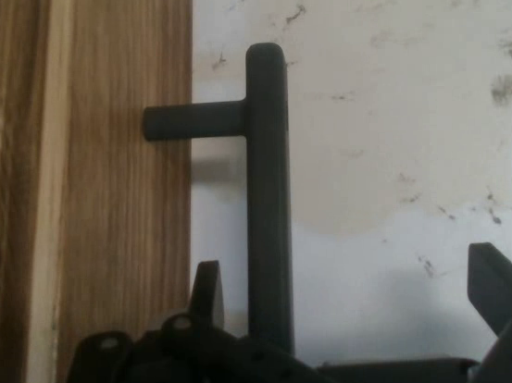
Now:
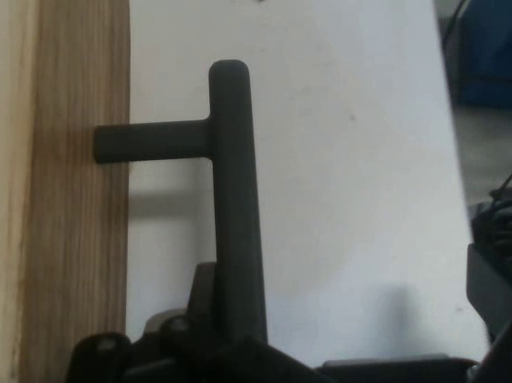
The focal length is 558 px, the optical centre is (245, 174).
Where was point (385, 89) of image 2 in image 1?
out of view
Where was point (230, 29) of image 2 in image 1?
out of view
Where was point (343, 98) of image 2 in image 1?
out of view
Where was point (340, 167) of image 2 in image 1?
out of view
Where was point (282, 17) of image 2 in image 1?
out of view
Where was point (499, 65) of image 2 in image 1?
out of view
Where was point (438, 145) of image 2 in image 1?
out of view
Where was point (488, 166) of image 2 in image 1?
out of view
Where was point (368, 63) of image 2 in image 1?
out of view
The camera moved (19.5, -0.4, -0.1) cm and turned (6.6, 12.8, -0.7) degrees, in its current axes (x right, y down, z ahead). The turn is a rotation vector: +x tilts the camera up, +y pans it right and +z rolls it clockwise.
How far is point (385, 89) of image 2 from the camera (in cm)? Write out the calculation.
Same point in image 1: out of view, so can't triangulate
Depth ≈ 29.1 cm
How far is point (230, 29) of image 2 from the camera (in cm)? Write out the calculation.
Same point in image 1: out of view, so can't triangulate
Depth ≈ 29.5 cm
